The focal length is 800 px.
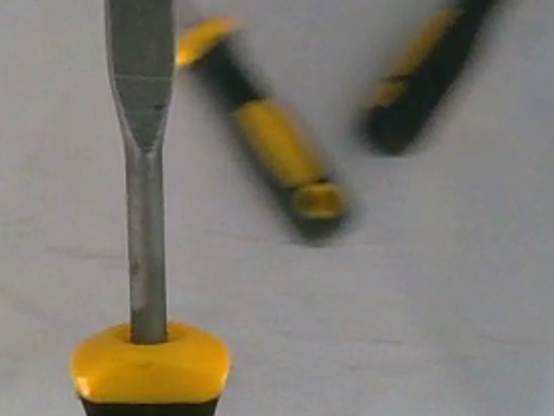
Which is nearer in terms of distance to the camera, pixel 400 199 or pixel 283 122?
pixel 283 122

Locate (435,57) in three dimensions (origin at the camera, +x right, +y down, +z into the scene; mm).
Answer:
(37, -36, 198)

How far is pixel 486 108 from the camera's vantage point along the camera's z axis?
219 millimetres

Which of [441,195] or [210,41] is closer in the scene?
[210,41]

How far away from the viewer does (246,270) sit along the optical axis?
7.87 inches

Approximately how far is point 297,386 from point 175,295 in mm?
39

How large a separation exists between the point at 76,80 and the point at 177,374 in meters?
0.120

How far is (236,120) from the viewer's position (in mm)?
188

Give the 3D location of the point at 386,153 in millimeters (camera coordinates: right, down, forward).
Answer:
(26, -13, 198)

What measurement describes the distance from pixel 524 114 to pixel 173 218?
98mm

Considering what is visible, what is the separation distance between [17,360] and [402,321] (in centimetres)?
9.8

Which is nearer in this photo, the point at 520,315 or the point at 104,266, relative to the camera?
the point at 104,266

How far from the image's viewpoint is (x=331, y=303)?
207 mm

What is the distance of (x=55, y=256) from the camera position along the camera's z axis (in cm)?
18.6

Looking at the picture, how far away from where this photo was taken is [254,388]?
20.1 centimetres

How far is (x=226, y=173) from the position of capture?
198 millimetres

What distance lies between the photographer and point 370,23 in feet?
0.685

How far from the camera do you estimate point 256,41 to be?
200 mm

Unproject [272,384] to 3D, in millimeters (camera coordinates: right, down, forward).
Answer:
(-1, 44, 202)

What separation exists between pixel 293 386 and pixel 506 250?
0.067m

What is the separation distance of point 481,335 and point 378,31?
0.084 m
